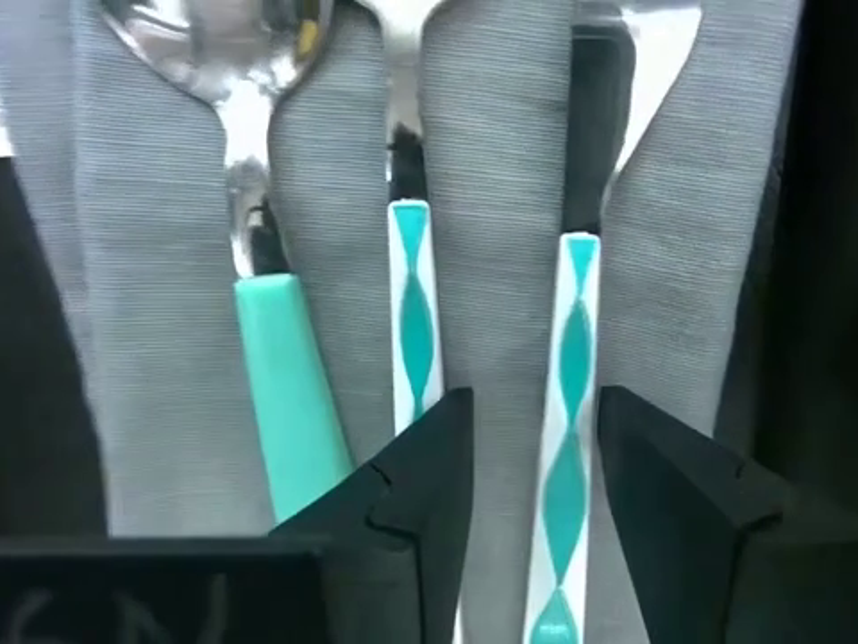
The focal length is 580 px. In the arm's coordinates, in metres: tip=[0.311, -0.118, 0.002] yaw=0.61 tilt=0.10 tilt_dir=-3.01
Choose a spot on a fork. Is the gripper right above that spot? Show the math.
Fork: pixel (408, 285)
Going straight down, the gripper lands at: (548, 421)
Gap right in the picture ≈ -0.025 m
Gap up in the picture ≈ 0.026 m
Picture right, in the arm's axes = (cos(yaw), sin(yaw)) = (cos(0.61), sin(0.61)) = (0.820, 0.573)
Picture up, in the arm's axes = (-sin(yaw), cos(yaw)) = (-0.573, 0.820)
Move = gap right · picture right + gap up · picture up = -0.025 · (0.820, 0.573) + 0.026 · (-0.573, 0.820) = (-0.035, 0.007) m
Target = tip + move = (0.311, -0.118) + (-0.035, 0.007) = (0.276, -0.111) m
Distance to move = √((-0.035)² + 0.007²) = 0.036 m
Lined up (within 0.02 m)? 0.036 ≥ 0.02, so no
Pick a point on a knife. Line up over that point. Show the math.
Knife: pixel (572, 358)
Going straight down, the gripper lands at: (548, 421)
Gap right in the picture ≈ 0.004 m
Gap up in the picture ≈ 0.012 m
Picture right, in the arm's axes = (cos(yaw), sin(yaw)) = (cos(0.61), sin(0.61)) = (0.820, 0.573)
Picture up, in the arm's axes = (-sin(yaw), cos(yaw)) = (-0.573, 0.820)
Move = gap right · picture right + gap up · picture up = 0.004 · (0.820, 0.573) + 0.012 · (-0.573, 0.820) = (-0.004, 0.012) m
Target = tip + move = (0.311, -0.118) + (-0.004, 0.012) = (0.307, -0.106) m
Distance to move = √((-0.004)² + 0.012²) = 0.013 m
Lined up to begin with (within 0.02 m)? 0.013 < 0.02, so yes
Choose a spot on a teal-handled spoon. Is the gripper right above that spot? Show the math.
Teal-handled spoon: pixel (274, 374)
Going straight down, the gripper lands at: (548, 421)
Gap right in the picture ≈ -0.051 m
Gap up in the picture ≈ 0.010 m
Picture right, in the arm's axes = (cos(yaw), sin(yaw)) = (cos(0.61), sin(0.61)) = (0.820, 0.573)
Picture up, in the arm's axes = (-sin(yaw), cos(yaw)) = (-0.573, 0.820)
Move = gap right · picture right + gap up · picture up = -0.051 · (0.820, 0.573) + 0.010 · (-0.573, 0.820) = (-0.048, -0.021) m
Target = tip + move = (0.311, -0.118) + (-0.048, -0.021) = (0.263, -0.139) m
Distance to move = √((-0.048)² + (-0.021)²) = 0.052 m
Lined up (within 0.02 m)? 0.052 ≥ 0.02, so no
